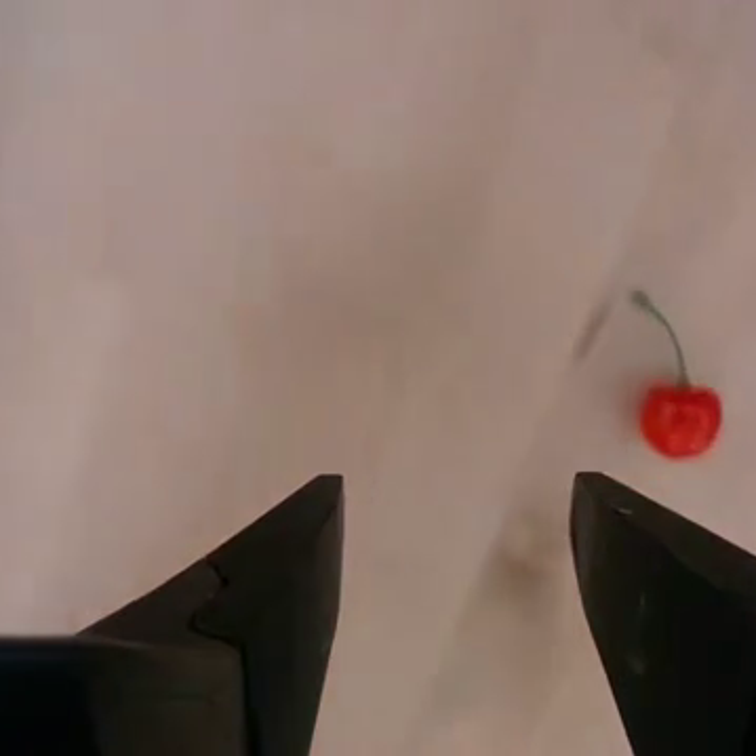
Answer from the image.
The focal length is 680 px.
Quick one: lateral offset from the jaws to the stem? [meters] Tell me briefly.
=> 0.079 m right to line up with the stem.
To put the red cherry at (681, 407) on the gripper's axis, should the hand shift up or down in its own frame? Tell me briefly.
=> You'd move down.
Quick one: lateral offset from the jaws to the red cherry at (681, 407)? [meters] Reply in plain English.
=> 0.087 m right to line up with the red cherry at (681, 407).
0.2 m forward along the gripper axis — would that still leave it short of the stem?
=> Nope
